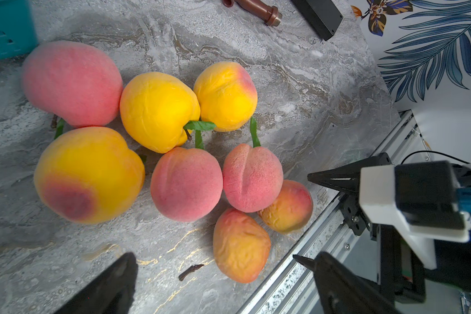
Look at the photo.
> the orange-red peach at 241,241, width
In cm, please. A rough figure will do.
Approximately 7 centimetres
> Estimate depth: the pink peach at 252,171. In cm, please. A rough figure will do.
Approximately 20 centimetres
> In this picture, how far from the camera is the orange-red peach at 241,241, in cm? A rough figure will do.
Approximately 20 centimetres
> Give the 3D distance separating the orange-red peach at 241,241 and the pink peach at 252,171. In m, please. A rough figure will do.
Approximately 0.07 metres
